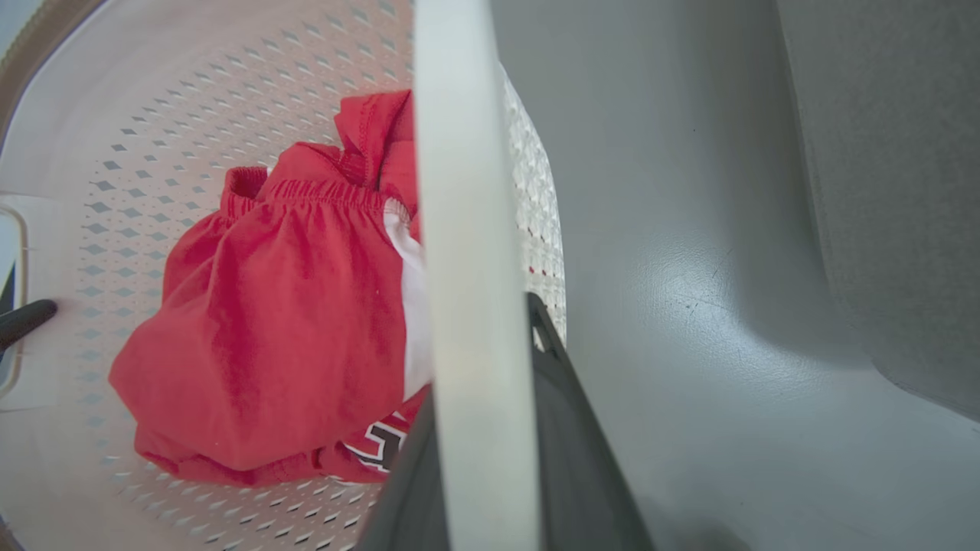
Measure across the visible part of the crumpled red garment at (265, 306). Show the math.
True size ≈ 16.8 cm
Endpoints: (257, 167), (276, 484)
Size in pixels = √((276 - 257)² + (484 - 167)²) = 318 px
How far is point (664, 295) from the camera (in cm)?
17.5
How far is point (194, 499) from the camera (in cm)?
17.0
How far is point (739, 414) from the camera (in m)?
0.169
